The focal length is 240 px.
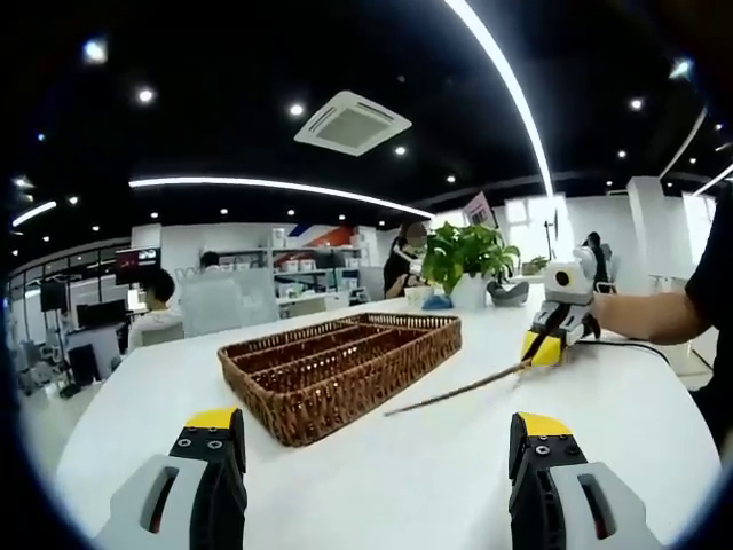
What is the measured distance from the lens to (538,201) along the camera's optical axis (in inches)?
139.78

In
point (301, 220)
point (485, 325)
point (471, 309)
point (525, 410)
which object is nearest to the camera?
point (525, 410)

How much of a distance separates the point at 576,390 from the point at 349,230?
5.08 metres

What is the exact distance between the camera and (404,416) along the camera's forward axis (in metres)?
0.21

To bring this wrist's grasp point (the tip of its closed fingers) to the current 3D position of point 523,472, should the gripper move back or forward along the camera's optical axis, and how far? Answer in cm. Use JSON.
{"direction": "back", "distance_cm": 7.3}

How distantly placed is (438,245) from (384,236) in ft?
15.01

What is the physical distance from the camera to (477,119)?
6.684 feet

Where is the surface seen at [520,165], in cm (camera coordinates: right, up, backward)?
(223.2, 205.1, -293.6)

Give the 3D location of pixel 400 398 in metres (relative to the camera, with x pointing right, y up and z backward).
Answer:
(0.023, -0.110, -0.244)

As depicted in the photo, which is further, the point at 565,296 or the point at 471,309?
the point at 471,309

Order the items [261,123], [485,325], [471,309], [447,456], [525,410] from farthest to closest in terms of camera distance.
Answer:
[261,123] > [471,309] > [485,325] > [525,410] > [447,456]

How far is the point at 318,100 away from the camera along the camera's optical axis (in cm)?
164.7

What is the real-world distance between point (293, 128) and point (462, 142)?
206.1cm

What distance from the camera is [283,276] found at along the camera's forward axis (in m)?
3.64

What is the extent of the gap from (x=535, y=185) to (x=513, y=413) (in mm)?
4727

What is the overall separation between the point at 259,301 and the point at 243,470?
1031mm

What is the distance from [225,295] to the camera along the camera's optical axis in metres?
0.89

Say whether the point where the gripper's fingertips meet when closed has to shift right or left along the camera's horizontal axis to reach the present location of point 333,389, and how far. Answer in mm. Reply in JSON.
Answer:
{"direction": "left", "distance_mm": 37}

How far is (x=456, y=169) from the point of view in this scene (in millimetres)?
3265

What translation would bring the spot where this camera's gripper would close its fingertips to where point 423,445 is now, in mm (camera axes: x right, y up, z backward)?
(37, -65, -36)

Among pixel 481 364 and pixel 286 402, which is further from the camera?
pixel 481 364

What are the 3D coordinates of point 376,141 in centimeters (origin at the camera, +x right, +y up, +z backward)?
(-3.0, 160.1, -215.2)

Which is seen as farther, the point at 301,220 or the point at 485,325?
the point at 301,220

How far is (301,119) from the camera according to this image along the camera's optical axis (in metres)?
1.87

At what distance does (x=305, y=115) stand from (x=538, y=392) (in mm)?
2636

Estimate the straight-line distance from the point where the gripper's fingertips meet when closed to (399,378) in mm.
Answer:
149

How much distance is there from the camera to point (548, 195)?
3420 mm
